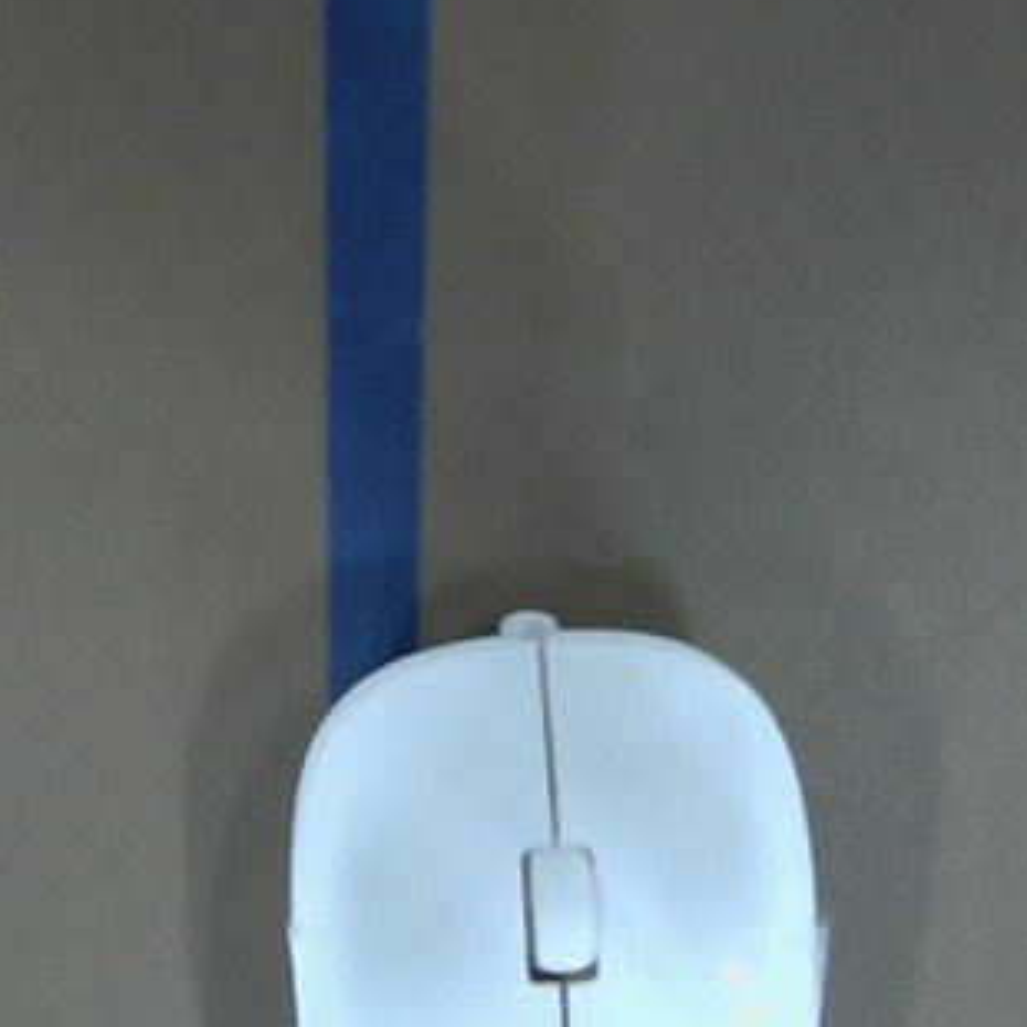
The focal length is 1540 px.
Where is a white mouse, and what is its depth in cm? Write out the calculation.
Position in the image: (554, 929)
Opposite edges: (293, 916), (816, 916)
Span in the image = 816 - 293 = 523 px
True span ≈ 5.6 cm
Depth = focal length * true span / span in the image = 1540 * 5.6 / 523 = 16.5 cm
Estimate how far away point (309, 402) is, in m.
0.16
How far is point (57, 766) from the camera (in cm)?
17.3
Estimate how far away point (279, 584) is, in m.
0.17
